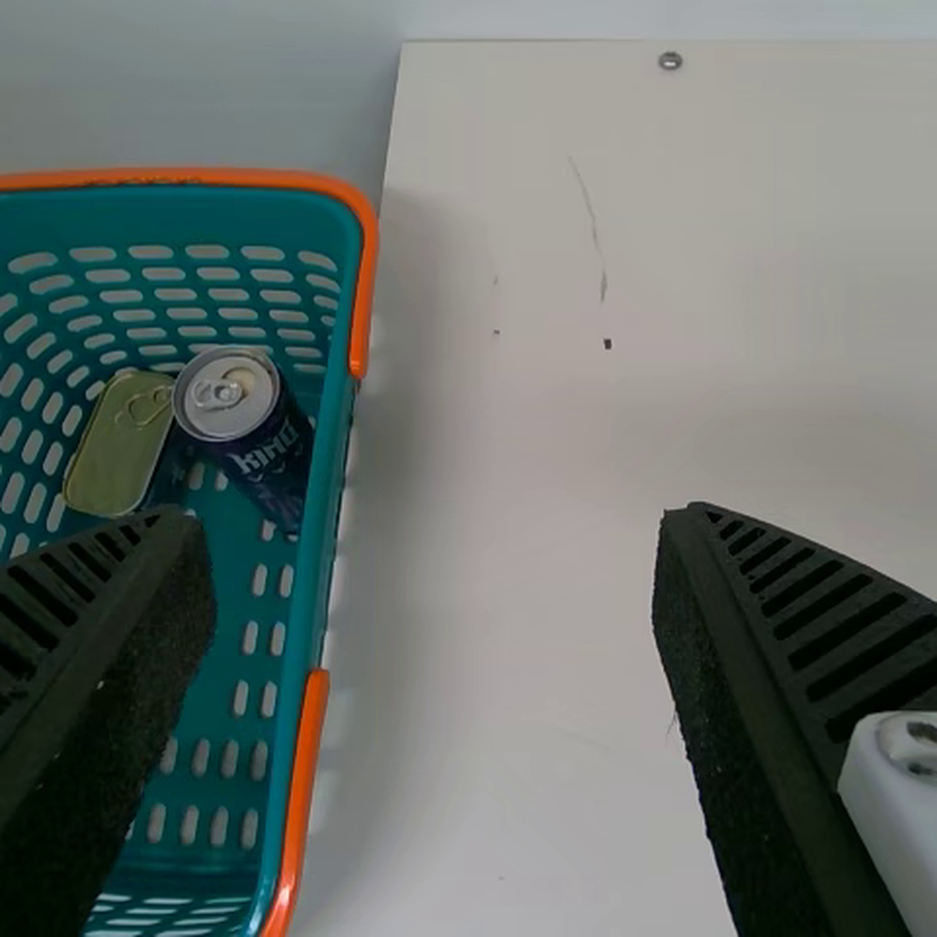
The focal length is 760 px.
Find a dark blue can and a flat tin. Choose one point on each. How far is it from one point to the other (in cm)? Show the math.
Dark blue can: at (262, 440), depth ~ 37.9 cm
Flat tin: at (118, 446), depth ~ 49.0 cm
Difference across the image ~ 12.6 cm
Depth difference = 49.0 - 37.9 = 11.1 cm
Distance = sqrt(difference across the image**2 + depth difference**2) = sqrt(12.6**2 + 11.1**2) = 16.8 cm
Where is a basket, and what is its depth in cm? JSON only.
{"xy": [326, 457], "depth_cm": 31.1}
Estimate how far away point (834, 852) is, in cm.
6.4
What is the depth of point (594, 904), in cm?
29.9
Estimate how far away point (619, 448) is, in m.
0.373
